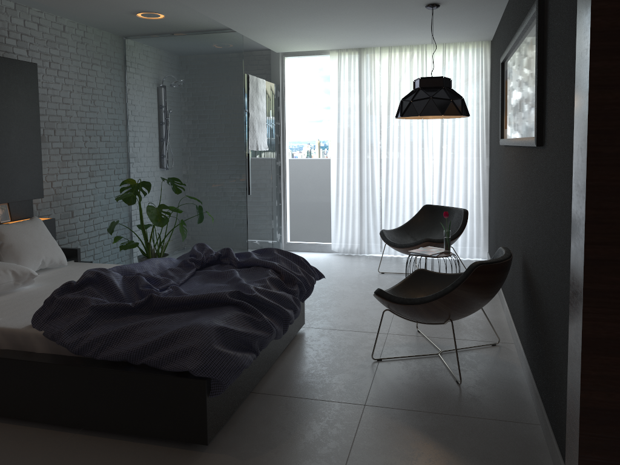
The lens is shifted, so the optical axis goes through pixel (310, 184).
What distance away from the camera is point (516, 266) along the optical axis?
3.60 metres

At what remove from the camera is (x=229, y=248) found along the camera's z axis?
3.68m

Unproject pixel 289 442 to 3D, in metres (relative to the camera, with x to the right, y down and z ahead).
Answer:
(-0.10, 1.18, 2.44)

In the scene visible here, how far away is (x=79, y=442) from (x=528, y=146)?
110 inches

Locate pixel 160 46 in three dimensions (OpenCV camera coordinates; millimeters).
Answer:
(-1609, -1486, 5766)

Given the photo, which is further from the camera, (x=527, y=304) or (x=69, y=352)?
(x=527, y=304)

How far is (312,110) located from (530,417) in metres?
4.67

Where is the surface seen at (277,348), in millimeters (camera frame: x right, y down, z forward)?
(-205, 1015, 3317)

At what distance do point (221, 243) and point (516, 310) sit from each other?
3.21m

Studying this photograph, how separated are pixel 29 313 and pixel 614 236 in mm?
2988

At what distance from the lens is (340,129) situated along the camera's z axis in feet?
21.3

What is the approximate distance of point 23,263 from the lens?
12.2 feet

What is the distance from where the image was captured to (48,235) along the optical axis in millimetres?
4055

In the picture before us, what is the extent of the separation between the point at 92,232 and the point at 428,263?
11.9 feet

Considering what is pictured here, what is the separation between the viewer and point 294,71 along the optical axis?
22.0 ft

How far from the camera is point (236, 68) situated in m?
5.57

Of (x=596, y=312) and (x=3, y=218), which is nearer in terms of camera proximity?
(x=596, y=312)

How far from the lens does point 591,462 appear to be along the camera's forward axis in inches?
38.8

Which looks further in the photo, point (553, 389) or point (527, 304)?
point (527, 304)

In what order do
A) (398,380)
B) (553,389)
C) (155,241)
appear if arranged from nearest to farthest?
(553,389)
(398,380)
(155,241)

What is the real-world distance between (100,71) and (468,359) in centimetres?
442

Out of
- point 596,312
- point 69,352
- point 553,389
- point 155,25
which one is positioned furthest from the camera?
point 155,25

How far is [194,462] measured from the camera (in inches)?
90.5
